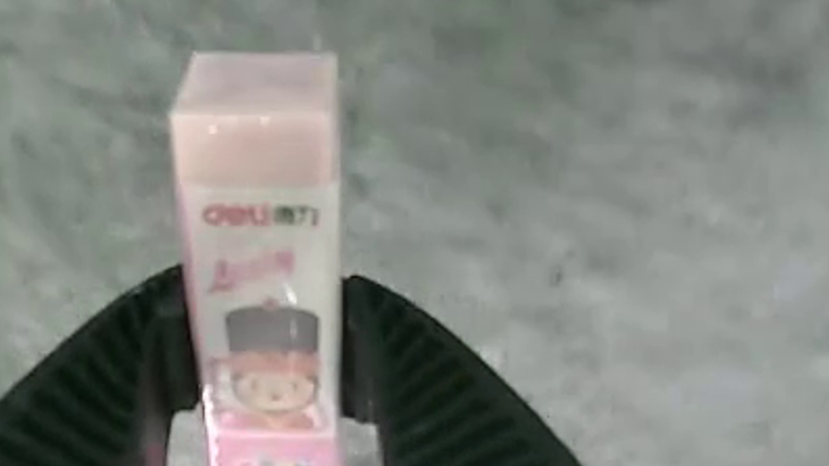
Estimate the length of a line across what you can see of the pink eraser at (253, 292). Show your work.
Physical span ~ 1.9 cm
Endpoints: (186, 294), (339, 290)
Apparent span = sqrt((339 - 186)**2 + (294 - 290)**2) = 153 px
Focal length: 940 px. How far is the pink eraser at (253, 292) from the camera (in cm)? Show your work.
Distance from the camera = focal length * physical span / apparent span = 940 * 1.9 / 153 = 11.7 cm
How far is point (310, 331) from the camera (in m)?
0.118
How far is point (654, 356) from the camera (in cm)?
18.0
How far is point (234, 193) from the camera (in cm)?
10.8
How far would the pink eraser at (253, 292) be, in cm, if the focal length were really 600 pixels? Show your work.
Distance from the camera = focal length * physical span / apparent span = 600 * 1.9 / 153 = 7.5 cm
